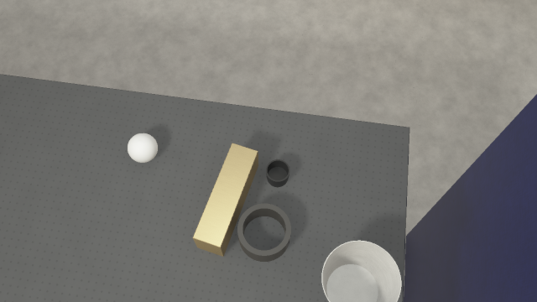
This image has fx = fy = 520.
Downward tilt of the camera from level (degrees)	66
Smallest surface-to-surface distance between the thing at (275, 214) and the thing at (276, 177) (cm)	4.9
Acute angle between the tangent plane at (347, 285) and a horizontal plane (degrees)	0
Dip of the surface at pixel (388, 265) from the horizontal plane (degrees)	80
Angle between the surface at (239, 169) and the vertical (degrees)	90
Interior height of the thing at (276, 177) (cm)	2.7
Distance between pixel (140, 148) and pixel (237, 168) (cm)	19.0
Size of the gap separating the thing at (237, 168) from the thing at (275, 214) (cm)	1.0
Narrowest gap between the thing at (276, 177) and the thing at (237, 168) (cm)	2.0
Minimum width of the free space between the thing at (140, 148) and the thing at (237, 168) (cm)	13.9
